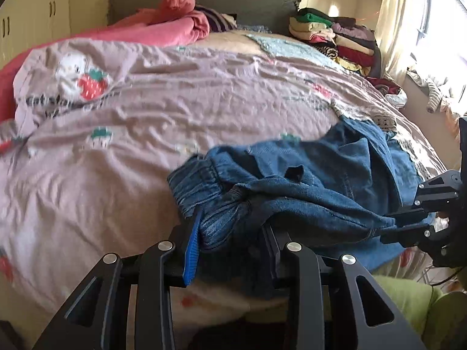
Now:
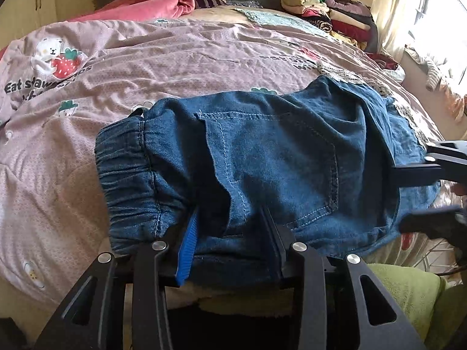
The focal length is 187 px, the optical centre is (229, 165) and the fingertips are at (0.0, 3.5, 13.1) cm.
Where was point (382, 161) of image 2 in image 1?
[388, 194]
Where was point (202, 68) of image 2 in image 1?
[234, 109]
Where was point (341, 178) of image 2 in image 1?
[355, 213]
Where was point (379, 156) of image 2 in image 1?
[385, 189]
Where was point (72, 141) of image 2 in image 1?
[122, 177]
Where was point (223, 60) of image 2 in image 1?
[251, 101]
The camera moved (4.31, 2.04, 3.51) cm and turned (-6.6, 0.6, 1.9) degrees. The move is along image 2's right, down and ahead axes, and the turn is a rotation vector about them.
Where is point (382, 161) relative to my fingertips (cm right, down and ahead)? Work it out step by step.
Match in image 1: (388, 194)
Lens distortion: too large to triangulate
Depth ≈ 14.0 cm
Right of the camera ≈ 15.2 cm
Down from the camera ≈ -0.3 cm
From the fingertips = (right, down, depth) - fingertips = (15.2, -0.3, 14.0) - (0.0, 3.5, 13.1) = (15.2, -3.8, 0.9) cm
Between the fingers? no
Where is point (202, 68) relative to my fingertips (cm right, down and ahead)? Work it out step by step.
Match in image 1: (234, 109)
Lens distortion: too large to triangulate
Depth ≈ 25.8 cm
Right of the camera ≈ -4.0 cm
Down from the camera ≈ -14.8 cm
From the fingertips = (right, down, depth) - fingertips = (-4.0, -14.8, 25.8) - (0.0, 3.5, 13.1) = (-4.0, -18.3, 12.7) cm
Between the fingers? no
